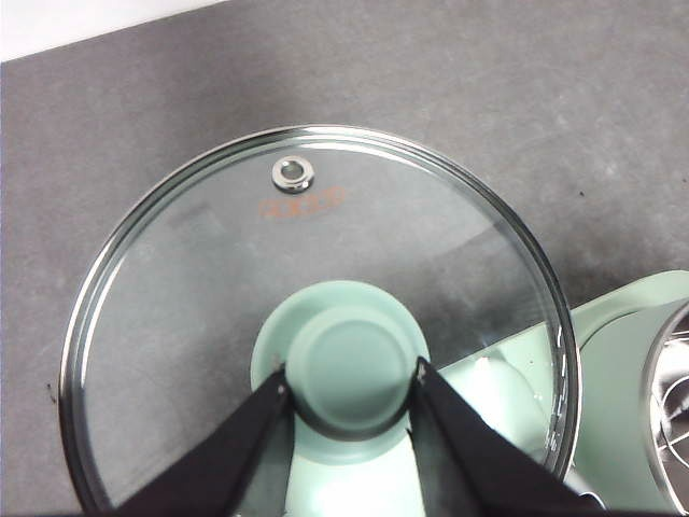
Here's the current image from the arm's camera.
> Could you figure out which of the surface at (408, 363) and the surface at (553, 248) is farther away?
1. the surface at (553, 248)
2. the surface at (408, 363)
1
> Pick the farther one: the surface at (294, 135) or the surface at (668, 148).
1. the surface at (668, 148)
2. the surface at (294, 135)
1
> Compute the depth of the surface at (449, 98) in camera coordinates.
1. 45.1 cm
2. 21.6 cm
1
